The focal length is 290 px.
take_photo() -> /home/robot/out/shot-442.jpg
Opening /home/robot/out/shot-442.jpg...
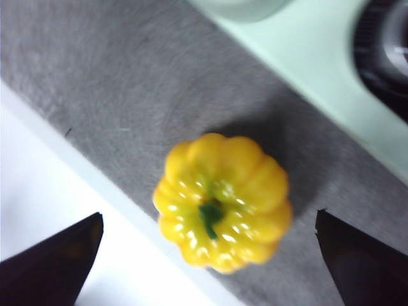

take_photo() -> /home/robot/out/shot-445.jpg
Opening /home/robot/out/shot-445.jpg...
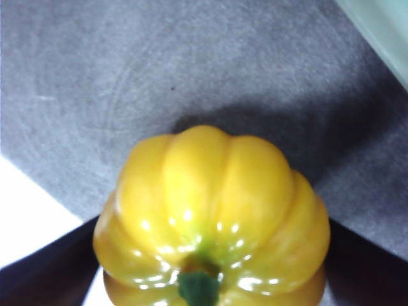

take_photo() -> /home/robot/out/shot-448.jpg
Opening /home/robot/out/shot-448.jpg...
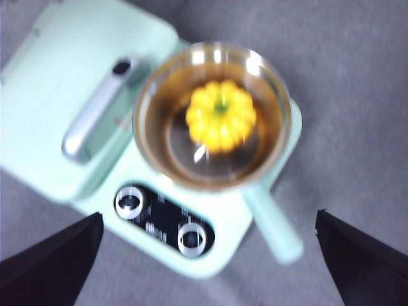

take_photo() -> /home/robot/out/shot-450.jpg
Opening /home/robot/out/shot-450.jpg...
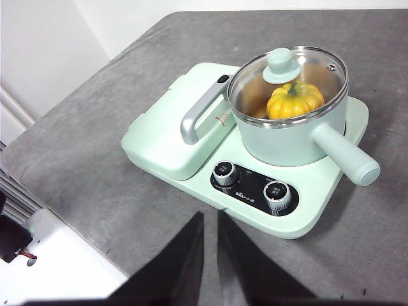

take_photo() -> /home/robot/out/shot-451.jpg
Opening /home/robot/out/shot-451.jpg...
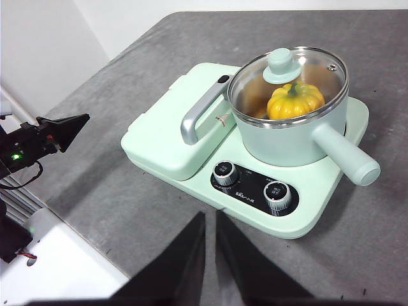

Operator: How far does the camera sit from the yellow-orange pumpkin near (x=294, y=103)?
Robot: The depth at the yellow-orange pumpkin near (x=294, y=103) is 41.0 centimetres.
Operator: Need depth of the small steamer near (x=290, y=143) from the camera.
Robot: From where the picture was taken, the small steamer near (x=290, y=143) is about 36.6 centimetres away.
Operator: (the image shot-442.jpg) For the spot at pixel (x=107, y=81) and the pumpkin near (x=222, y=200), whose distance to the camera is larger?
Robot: When the spot at pixel (x=107, y=81) and the pumpkin near (x=222, y=200) are compared by camera distance, the farther is the spot at pixel (x=107, y=81).
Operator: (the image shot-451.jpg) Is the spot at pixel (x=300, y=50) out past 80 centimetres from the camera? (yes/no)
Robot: no
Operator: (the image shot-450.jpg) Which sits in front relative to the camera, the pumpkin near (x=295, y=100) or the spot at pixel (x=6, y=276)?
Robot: Checking the pumpkin near (x=295, y=100) against the spot at pixel (x=6, y=276), the one with less depth is the pumpkin near (x=295, y=100).
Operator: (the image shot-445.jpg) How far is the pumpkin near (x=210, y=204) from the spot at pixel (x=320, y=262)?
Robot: The real-world distance between the pumpkin near (x=210, y=204) and the spot at pixel (x=320, y=262) is approximately 3.7 centimetres.
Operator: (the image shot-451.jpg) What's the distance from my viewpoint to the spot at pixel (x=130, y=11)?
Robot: Seen from the camera, the spot at pixel (x=130, y=11) lies at a depth of 120.8 centimetres.
